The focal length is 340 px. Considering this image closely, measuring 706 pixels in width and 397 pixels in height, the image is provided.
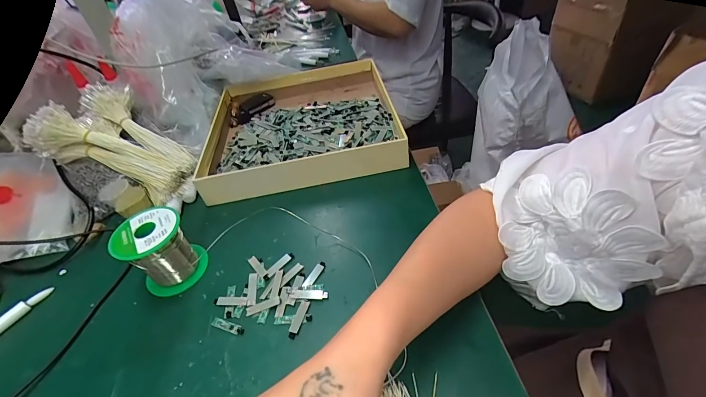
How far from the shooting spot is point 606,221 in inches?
9.26

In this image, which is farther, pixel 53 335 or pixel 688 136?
pixel 53 335

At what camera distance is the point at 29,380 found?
310mm

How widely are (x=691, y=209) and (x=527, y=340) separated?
0.316 m

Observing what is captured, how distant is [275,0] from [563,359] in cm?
111.9

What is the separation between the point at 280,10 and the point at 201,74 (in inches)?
23.36

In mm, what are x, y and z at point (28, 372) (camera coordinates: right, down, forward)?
(-305, 163, 318)

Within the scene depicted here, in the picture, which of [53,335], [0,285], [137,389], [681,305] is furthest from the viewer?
[0,285]

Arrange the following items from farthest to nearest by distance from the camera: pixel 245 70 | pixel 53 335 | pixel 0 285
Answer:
pixel 245 70
pixel 0 285
pixel 53 335

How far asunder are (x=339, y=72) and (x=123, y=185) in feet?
1.223

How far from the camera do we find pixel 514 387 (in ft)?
0.832

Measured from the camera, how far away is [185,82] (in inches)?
20.50

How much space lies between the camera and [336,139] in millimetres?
474

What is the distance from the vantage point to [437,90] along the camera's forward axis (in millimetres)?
1001

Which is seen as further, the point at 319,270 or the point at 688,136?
the point at 319,270

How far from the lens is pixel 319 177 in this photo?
0.453 metres

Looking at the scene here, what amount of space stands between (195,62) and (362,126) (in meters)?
0.296

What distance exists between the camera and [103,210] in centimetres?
44.9

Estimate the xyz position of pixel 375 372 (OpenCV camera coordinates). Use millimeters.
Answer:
(13, 102, 199)

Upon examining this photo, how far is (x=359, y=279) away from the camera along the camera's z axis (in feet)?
1.123

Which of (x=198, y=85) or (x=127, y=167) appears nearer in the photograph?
(x=127, y=167)

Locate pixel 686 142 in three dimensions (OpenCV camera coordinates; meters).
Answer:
(0.194, -0.032, 0.197)

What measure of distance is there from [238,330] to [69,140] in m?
0.338
